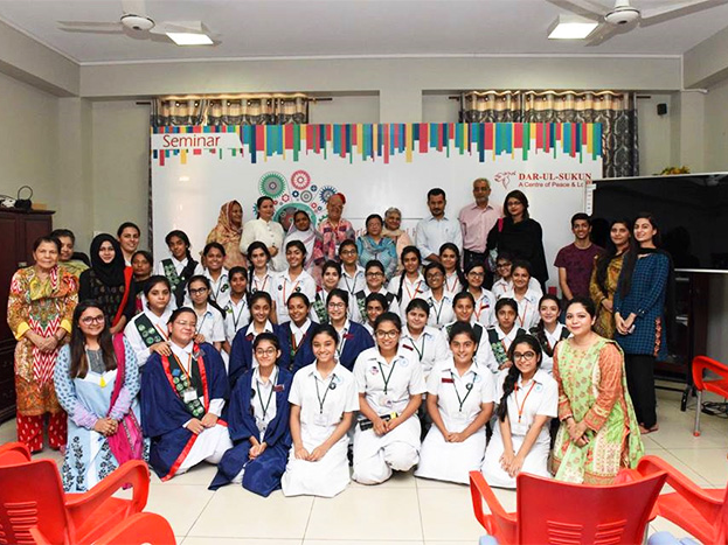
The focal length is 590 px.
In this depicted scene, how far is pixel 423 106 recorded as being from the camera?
6.71 meters

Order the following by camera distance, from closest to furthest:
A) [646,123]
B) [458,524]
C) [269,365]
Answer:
[458,524]
[269,365]
[646,123]

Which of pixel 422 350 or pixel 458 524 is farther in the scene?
pixel 422 350

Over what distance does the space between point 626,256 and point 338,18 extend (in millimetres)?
3173

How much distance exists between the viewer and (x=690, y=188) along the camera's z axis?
5101 millimetres

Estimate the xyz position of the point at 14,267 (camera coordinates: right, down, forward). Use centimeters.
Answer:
(-295, -4, 497)

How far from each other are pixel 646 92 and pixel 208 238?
5.06 meters

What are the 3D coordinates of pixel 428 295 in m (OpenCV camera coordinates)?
(0.52, 0.19, 4.77)

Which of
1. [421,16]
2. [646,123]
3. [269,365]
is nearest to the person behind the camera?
[269,365]

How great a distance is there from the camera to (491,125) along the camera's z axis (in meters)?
5.96

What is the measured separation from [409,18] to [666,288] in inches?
124

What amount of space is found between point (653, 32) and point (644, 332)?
123 inches

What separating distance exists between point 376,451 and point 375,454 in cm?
2

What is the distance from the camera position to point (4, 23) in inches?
206

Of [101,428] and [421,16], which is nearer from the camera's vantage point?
[101,428]

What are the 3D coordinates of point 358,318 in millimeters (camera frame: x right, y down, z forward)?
(-48, 378, 4872)

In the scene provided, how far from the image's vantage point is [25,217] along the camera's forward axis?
5142mm

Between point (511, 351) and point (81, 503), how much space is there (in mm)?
2447

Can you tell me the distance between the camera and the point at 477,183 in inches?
228

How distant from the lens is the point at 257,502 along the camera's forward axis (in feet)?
10.8

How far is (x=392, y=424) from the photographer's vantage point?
3692 mm

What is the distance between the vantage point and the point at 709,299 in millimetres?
6092
